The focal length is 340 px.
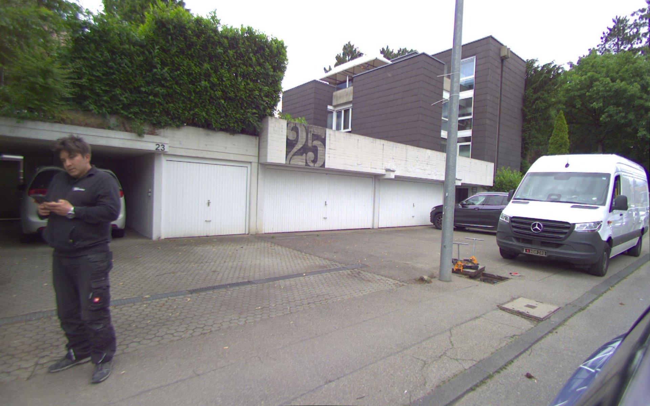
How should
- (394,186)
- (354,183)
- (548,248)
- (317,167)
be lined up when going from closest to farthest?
(548,248)
(317,167)
(354,183)
(394,186)

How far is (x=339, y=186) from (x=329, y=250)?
16.0ft

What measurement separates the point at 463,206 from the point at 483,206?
824mm

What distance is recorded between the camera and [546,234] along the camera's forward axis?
6.86 m

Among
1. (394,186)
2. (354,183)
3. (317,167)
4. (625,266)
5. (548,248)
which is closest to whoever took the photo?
(548,248)

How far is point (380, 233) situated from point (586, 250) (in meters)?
6.04

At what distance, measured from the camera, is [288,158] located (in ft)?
34.2

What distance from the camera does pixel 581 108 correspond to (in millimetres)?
34267

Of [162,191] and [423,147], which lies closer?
[162,191]

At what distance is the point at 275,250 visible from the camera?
7.88 metres

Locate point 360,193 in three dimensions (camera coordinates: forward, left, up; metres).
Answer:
(13.36, -1.56, 0.22)

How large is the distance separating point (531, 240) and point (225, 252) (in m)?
6.52

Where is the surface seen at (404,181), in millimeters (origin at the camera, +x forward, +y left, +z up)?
(15216, -3788, 779)

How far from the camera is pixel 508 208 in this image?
25.1 ft

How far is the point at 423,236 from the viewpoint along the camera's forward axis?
37.2 ft

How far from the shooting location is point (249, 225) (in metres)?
10.3

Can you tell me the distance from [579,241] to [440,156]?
987cm

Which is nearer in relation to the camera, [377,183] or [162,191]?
[162,191]

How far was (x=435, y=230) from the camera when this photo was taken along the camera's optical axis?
13.3 meters

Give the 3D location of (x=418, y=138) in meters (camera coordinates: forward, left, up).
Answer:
(18.60, -5.43, 3.23)

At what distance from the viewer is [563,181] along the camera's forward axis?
28.2 feet

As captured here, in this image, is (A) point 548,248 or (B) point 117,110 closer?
(A) point 548,248

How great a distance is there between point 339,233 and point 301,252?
11.8ft
